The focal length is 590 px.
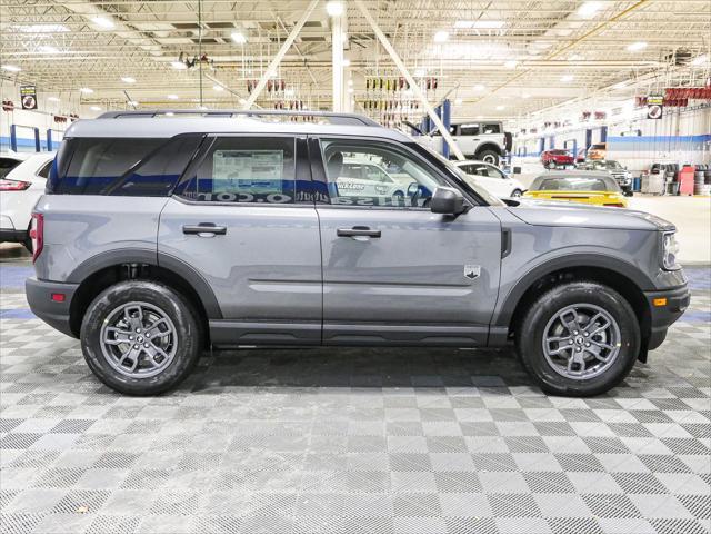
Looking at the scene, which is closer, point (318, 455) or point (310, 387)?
point (318, 455)

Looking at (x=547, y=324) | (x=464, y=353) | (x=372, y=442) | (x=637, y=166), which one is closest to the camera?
(x=372, y=442)

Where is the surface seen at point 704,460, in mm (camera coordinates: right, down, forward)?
(1782, 983, 3010)

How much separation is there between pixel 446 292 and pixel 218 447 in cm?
163

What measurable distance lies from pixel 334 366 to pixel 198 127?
1.98 meters

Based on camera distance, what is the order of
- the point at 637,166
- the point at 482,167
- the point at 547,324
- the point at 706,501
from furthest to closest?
1. the point at 637,166
2. the point at 482,167
3. the point at 547,324
4. the point at 706,501

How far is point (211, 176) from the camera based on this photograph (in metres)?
3.78

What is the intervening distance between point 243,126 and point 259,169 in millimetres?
305

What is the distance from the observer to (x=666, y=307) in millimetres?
3762

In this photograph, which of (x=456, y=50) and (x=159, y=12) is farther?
(x=456, y=50)

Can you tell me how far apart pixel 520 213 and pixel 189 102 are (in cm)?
4148

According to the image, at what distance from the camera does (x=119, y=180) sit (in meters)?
3.78

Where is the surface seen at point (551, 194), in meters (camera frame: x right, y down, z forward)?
(3.38, -1.26, 10.19)

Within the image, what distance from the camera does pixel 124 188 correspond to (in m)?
3.78

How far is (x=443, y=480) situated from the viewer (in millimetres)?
2789

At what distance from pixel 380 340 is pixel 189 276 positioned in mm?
1280

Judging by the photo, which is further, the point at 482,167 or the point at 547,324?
the point at 482,167

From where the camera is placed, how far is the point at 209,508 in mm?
2545

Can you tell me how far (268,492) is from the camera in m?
2.68

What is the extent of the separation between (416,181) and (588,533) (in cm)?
221

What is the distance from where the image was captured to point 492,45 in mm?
24000

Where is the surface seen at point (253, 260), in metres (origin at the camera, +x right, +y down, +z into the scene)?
(-0.64, -0.04, 3.70)

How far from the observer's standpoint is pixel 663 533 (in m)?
2.38
